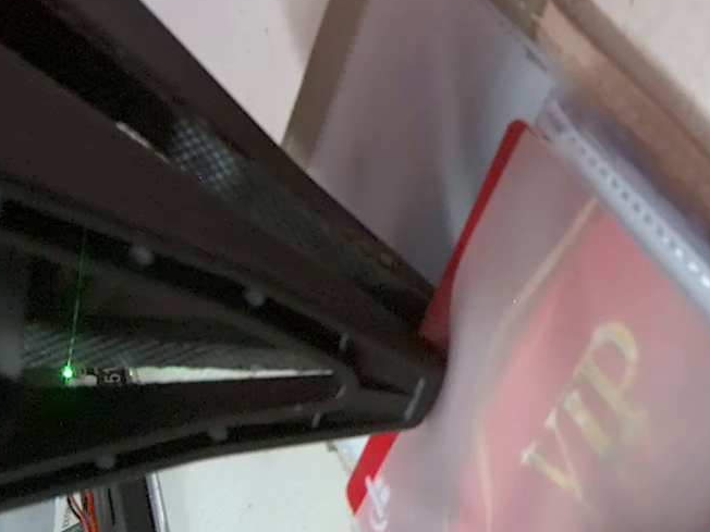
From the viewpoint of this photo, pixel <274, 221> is 122 millimetres away.
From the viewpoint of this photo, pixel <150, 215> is 102 millimetres away.
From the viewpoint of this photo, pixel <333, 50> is 165 millimetres away.
